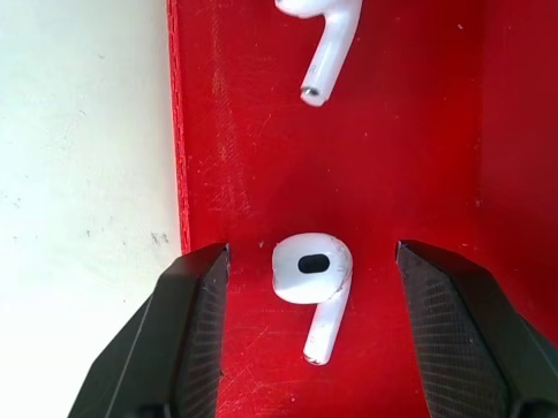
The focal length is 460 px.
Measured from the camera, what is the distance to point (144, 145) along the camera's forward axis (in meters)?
0.122

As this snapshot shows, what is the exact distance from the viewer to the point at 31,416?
0.130 metres

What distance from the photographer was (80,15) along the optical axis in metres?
0.118

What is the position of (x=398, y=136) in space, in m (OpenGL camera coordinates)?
(0.031, 0.019, -0.116)

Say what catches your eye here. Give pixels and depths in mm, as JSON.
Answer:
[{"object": "earbud", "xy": [313, 280], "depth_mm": 109}]

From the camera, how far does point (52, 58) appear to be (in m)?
0.119

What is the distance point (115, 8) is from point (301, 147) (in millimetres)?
59

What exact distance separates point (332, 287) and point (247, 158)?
3.9 centimetres

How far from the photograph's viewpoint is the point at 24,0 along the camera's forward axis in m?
0.116

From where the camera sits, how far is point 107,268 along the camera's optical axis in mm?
126

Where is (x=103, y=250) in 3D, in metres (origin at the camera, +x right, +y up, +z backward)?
(-0.048, -0.011, -0.126)

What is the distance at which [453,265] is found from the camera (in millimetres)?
80

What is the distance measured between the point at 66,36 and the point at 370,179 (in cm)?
8.7

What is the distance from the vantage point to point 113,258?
126 millimetres
